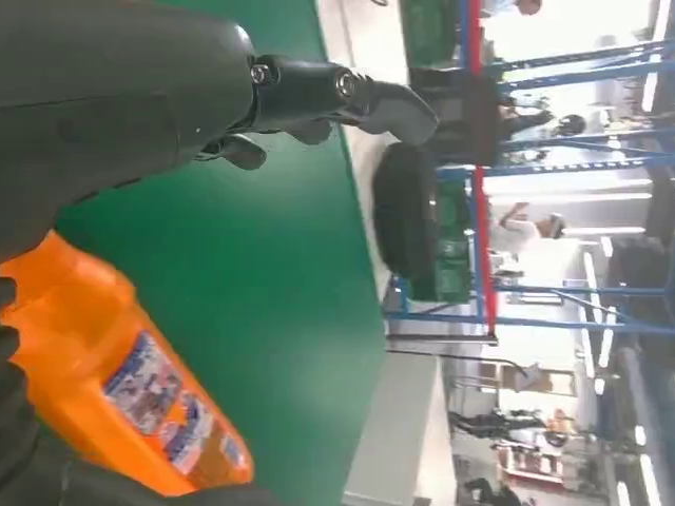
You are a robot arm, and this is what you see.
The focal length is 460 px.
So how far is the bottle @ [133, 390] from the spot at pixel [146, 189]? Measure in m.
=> It's about 0.161 metres.
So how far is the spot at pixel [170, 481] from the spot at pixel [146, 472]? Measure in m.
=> It's about 0.025 metres.
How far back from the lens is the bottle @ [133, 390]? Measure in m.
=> It's roughly 0.276 metres from the lens.
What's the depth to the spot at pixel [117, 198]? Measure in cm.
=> Somewhere near 33.2 centimetres.
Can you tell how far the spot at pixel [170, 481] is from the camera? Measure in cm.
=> Approximately 30.6 centimetres.
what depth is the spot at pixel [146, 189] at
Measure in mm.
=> Somewhere near 359 millimetres.
